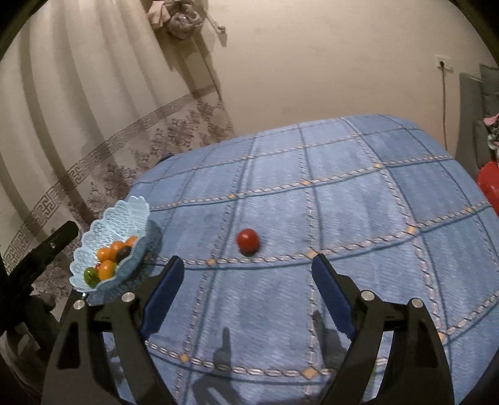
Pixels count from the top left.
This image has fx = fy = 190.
Question: Not the length, the width: how wide is the red tomato located at (247, 240) (meters)? Round it. Number only.
Answer: 0.03

Question: What is the depth value of the red tomato located at (247, 240) (meters)? Round it. Number only.
Answer: 0.22

Question: Depth of the blue checked tablecloth located at (343, 202) from the viewer (meters)? Round it. Number only.
Answer: 0.24

Question: Let me check the distance from the blue checked tablecloth located at (343, 202) to the red tomato located at (247, 240). I need it in meters. Round it. Number only.
Answer: 0.14

